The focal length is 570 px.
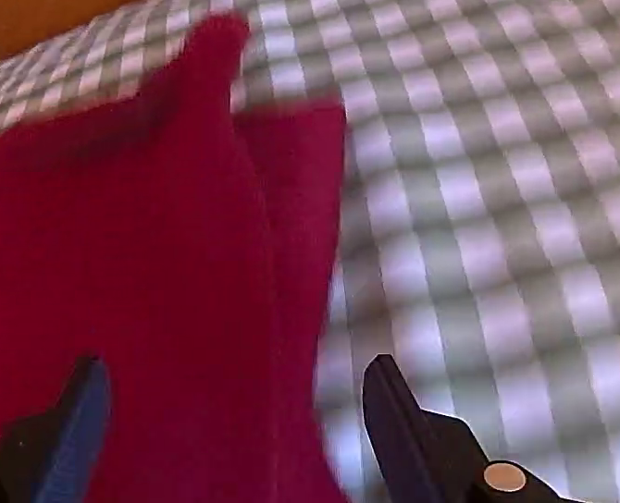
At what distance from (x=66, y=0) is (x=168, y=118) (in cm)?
28.8

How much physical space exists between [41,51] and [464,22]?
1.079 ft

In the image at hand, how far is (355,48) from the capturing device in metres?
0.268

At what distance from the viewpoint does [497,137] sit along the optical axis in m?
0.219

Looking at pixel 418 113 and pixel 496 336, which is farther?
pixel 418 113

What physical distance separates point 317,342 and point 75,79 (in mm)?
244

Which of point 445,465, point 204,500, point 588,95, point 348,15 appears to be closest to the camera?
point 445,465

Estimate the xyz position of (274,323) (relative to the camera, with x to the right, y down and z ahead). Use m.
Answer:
(-0.011, 0.023, 0.181)

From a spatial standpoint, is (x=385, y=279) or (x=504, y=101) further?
(x=504, y=101)

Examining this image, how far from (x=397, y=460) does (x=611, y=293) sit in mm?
112

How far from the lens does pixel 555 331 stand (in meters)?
0.167

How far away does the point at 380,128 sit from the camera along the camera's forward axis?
235 millimetres

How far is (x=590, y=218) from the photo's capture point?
0.616ft

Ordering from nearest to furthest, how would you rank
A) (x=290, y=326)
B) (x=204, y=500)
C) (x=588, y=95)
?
(x=204, y=500)
(x=290, y=326)
(x=588, y=95)

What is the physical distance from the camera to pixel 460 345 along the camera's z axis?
0.174 metres

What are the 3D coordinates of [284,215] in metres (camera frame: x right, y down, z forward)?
(-0.009, -0.013, 0.208)

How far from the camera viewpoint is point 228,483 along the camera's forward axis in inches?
6.09

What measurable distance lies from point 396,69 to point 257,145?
3.03 inches

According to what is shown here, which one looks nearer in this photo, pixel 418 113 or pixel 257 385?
pixel 257 385

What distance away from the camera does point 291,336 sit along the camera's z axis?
184 mm

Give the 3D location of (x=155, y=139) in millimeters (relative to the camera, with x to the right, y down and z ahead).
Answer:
(-66, -48, 238)

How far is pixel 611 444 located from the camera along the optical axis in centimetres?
14.1

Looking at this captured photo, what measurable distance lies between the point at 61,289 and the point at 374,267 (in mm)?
121
